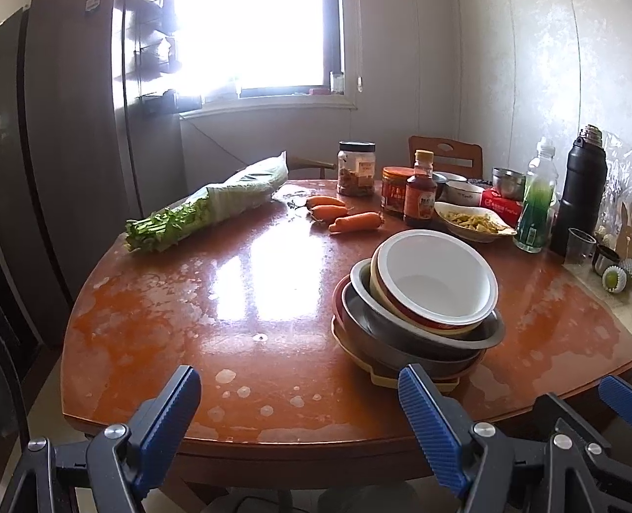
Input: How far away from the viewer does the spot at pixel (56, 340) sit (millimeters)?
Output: 1136 mm.
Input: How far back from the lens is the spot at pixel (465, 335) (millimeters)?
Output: 213 mm.
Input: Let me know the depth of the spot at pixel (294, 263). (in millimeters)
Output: 442 mm.
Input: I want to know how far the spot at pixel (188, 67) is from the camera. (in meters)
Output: 1.317 m.
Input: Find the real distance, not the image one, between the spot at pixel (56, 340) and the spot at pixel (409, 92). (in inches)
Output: 92.5 in.
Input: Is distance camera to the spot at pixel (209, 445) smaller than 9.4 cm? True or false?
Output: False.
